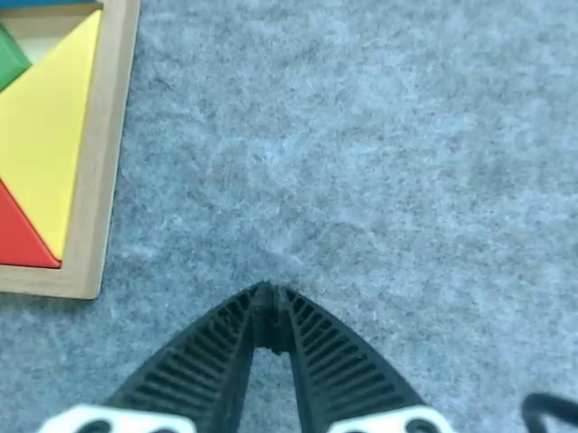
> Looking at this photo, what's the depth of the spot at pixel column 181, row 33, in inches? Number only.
6.1
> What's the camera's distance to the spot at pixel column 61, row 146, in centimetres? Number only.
14.5
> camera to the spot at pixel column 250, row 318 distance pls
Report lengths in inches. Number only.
4.3
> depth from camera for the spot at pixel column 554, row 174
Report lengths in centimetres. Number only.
12.9
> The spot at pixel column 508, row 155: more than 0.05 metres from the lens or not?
yes
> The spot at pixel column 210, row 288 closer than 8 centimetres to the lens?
no
